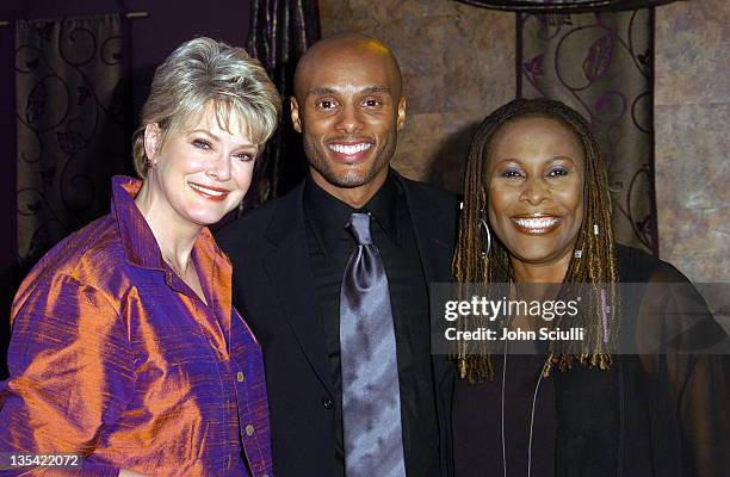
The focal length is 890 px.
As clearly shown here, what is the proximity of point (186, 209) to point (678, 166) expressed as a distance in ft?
9.13

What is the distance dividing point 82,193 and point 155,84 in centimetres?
294

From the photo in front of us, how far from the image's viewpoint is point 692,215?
13.0 feet

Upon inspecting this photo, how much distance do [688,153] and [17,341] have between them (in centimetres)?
319

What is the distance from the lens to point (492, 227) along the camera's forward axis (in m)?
2.13

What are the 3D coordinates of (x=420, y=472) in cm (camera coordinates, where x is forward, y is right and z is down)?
(217, 14, 57)

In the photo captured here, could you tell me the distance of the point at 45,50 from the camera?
457 centimetres

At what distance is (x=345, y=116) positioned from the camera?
7.70 ft

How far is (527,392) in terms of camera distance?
2.01 m

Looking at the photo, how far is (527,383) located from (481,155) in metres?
0.55

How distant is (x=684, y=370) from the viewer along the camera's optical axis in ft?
6.33

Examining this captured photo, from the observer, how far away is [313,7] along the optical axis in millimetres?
4109

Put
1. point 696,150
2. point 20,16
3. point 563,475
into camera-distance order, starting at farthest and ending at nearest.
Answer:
point 20,16 → point 696,150 → point 563,475

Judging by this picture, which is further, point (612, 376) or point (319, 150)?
point (319, 150)

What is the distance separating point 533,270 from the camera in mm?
2115

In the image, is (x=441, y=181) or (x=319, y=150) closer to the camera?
(x=319, y=150)

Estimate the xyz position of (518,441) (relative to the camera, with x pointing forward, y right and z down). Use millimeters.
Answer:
(1992, 343, 456)

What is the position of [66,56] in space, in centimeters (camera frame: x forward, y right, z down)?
(454, -152, -93)

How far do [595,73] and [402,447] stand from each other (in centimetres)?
241

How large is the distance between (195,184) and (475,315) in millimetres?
770

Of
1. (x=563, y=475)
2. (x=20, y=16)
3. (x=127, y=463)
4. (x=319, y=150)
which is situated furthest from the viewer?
(x=20, y=16)

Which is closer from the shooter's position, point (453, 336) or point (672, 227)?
point (453, 336)

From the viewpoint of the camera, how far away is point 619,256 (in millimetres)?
2068
